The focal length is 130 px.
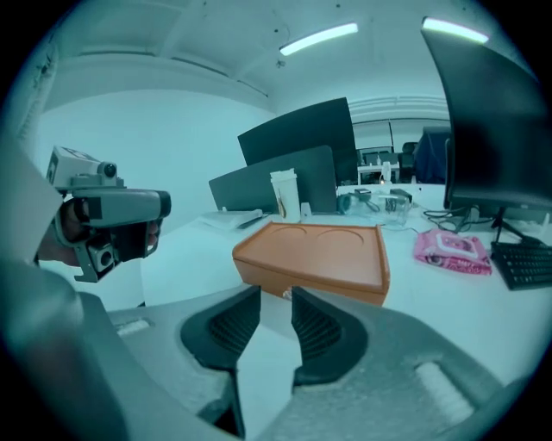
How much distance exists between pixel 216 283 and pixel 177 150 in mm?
1784

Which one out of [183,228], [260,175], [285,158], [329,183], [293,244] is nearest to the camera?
[293,244]

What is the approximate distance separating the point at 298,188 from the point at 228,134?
6.791ft

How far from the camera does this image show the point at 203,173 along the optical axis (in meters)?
1.56

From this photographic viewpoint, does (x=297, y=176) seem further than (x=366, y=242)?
Yes

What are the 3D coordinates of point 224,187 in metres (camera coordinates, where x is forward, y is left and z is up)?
(0.767, 0.328, 0.214)

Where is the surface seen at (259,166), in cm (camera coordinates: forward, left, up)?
(56.8, 8.3, 25.2)

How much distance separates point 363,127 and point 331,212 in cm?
344.9

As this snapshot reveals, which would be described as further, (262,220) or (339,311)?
(262,220)

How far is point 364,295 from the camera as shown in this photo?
0.12m

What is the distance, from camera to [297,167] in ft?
1.56

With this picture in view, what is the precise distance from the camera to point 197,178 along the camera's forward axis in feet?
4.96

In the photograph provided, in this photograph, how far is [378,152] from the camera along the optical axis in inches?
95.76

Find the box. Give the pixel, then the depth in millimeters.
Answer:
(319, 249), 206 millimeters

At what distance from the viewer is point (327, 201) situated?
0.47 meters

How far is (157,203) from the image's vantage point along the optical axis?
0.09 m

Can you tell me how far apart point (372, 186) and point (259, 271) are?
0.97 metres

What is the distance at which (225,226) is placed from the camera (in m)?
0.56
